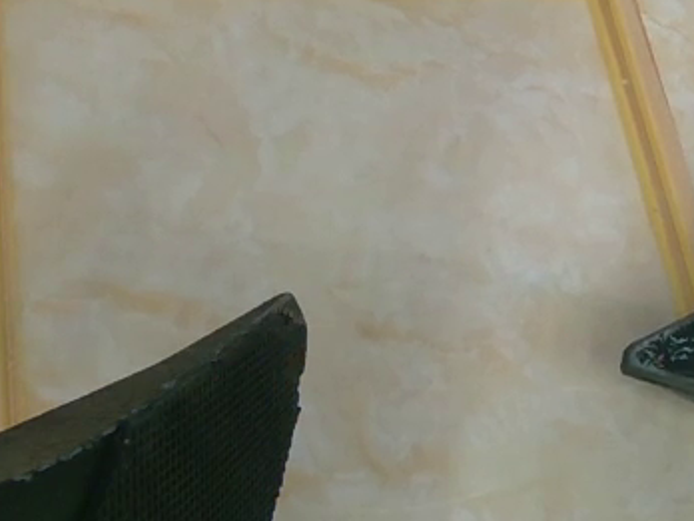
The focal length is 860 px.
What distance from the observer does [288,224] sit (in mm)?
405

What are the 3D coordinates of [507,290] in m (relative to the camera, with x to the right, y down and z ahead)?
(0.078, 0.015, 0.415)

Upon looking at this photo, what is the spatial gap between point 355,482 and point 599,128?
0.738 feet

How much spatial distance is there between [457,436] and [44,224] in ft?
0.63

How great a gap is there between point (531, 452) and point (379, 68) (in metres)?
0.20

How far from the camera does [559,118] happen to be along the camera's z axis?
45.2 centimetres

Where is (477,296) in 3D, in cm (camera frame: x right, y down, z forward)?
(6.3, 1.7, 41.1)

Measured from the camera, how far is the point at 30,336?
0.37m

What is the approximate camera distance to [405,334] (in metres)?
0.40

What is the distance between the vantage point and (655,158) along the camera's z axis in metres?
0.45

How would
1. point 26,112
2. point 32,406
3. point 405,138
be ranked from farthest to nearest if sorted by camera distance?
point 405,138
point 26,112
point 32,406

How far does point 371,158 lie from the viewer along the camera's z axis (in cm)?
42.3

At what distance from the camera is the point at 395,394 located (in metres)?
0.39

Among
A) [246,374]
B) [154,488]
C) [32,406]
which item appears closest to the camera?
[154,488]

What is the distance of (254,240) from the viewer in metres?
0.40

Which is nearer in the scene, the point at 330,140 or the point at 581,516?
the point at 581,516

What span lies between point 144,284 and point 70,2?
13.6cm

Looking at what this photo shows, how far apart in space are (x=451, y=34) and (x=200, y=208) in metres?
0.16

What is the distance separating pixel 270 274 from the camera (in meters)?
0.40

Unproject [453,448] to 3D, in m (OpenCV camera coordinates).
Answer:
(0.048, 0.083, 0.386)

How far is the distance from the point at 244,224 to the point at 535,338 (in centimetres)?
14.4

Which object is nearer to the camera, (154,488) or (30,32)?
(154,488)

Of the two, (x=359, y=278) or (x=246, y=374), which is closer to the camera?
(x=246, y=374)
